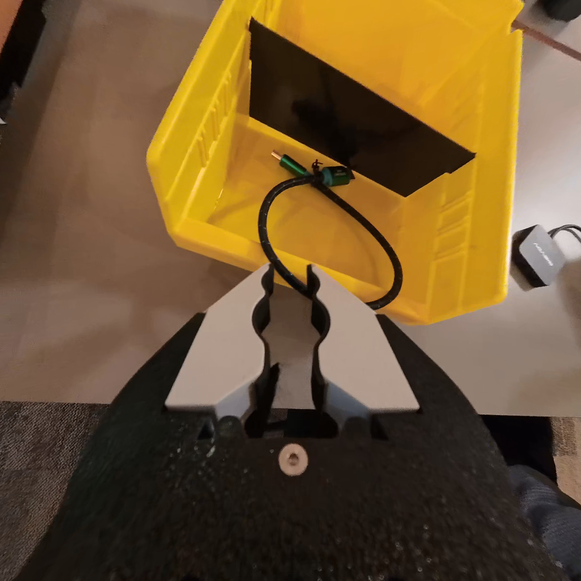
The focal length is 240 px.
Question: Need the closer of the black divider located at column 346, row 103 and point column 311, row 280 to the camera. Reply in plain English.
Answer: Of the black divider located at column 346, row 103 and point column 311, row 280, the lower depth value goes to point column 311, row 280.

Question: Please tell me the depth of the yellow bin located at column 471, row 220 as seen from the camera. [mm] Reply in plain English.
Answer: In camera coordinates, the yellow bin located at column 471, row 220 has a depth of 185 mm.

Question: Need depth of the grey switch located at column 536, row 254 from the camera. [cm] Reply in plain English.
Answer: The range from the camera to the grey switch located at column 536, row 254 is 29.5 cm.

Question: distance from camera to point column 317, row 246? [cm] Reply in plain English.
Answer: Along the camera's viewing axis, point column 317, row 246 is 23.5 cm out.

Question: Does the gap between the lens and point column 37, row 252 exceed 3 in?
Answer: Yes.

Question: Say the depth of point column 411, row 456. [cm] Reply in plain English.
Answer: From the lens, point column 411, row 456 is about 5.1 cm away.

